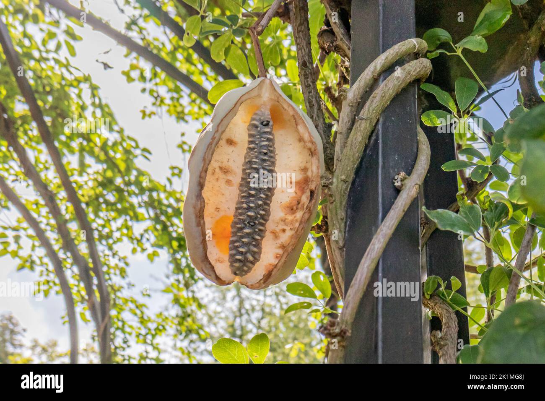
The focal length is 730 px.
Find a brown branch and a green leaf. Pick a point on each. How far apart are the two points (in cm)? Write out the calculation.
Brown branch: pixel (379, 248), depth ~ 34.2 cm
Green leaf: pixel (449, 221), depth ~ 35.6 cm
Offset across the image ~ 3.8 cm
Depth offset = 35.6 - 34.2 = 1.4 cm
Straight-line distance = sqrt(offset across the image**2 + depth offset**2) = sqrt(3.8**2 + 1.4**2) = 4.0 cm
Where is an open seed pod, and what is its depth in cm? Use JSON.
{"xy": [252, 188], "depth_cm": 38.5}
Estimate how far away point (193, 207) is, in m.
0.350
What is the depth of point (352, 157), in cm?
37.4
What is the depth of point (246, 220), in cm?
38.0
